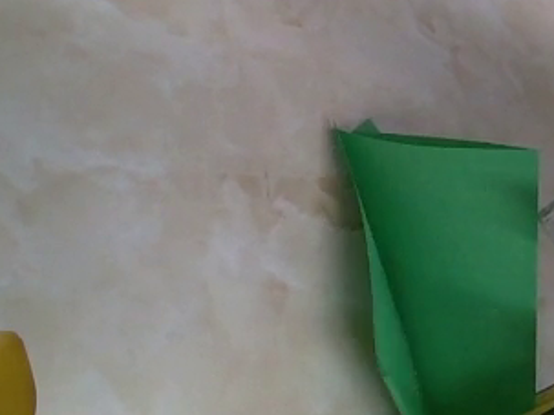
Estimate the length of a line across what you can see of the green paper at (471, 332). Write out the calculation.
Actual size ≈ 5.7 cm
Edge pixels: (375, 332), (534, 332)
Size in pixels = 534 − 375 = 159 px
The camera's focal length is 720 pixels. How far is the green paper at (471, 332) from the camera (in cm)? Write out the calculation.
Depth = focal length × actual size / size in pixels = 720 × 5.7 / 159 = 25.8 cm
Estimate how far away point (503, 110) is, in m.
0.375
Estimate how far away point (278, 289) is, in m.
0.248
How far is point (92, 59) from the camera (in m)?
0.232
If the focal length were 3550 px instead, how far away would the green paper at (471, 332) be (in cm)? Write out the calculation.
Depth = focal length × actual size / size in pixels = 3550 × 5.7 / 159 = 127.3 cm
